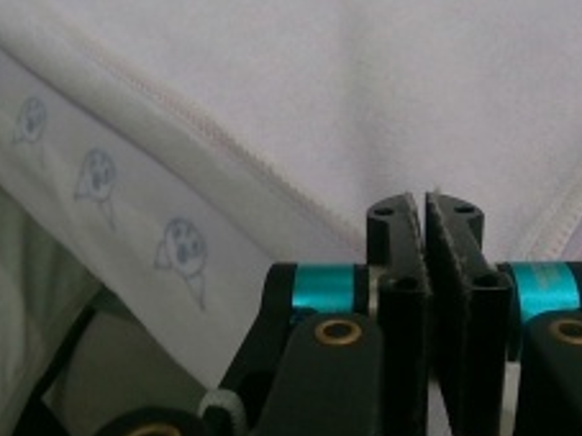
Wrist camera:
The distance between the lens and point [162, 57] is 0.214 m.
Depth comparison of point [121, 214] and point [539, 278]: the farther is point [121, 214].
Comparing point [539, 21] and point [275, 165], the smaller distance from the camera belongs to point [275, 165].
